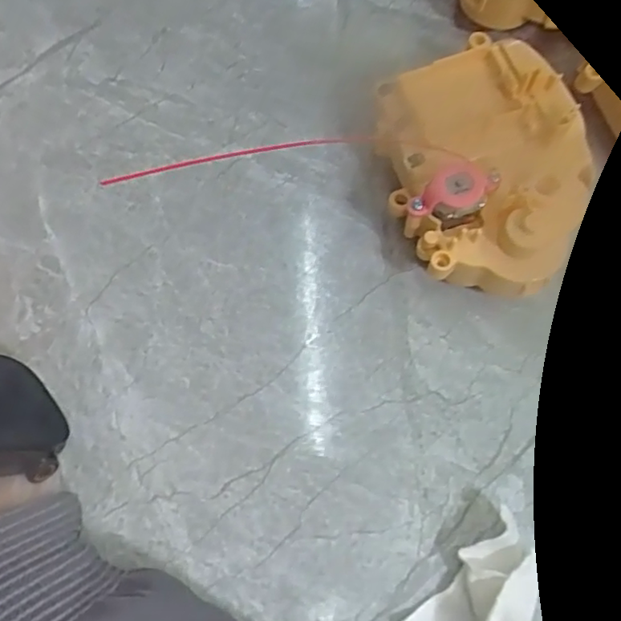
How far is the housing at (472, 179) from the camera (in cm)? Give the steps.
Opposite edges: (484, 33), (486, 292)
True size: about 10.1 cm
Size in the image = sqrt((486 - 484)^2 + (292 - 33)^2) = 259 px
Focal length: about 600 px
Depth = focal length * true size / size in the image = 600 * 10.1 / 259 = 23.4 cm
